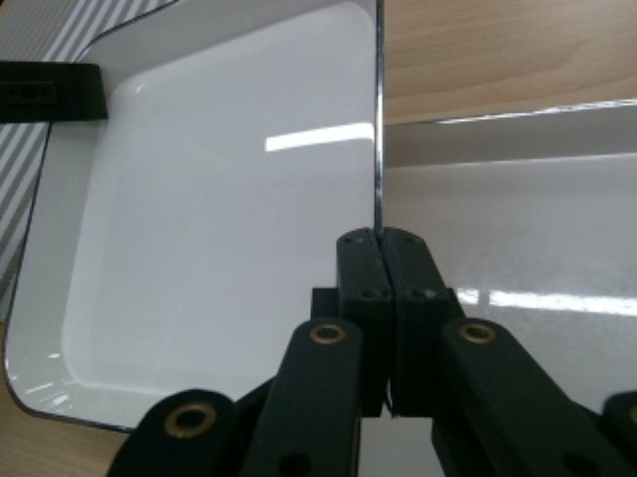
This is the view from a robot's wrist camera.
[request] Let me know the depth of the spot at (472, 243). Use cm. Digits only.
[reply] 15.3
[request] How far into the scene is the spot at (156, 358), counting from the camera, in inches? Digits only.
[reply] 6.6
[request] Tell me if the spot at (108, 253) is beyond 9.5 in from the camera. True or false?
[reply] false
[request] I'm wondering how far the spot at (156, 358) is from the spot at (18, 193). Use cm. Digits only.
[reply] 22.5
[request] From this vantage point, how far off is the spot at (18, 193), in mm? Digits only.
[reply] 316
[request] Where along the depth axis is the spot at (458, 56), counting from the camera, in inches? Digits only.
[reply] 7.9
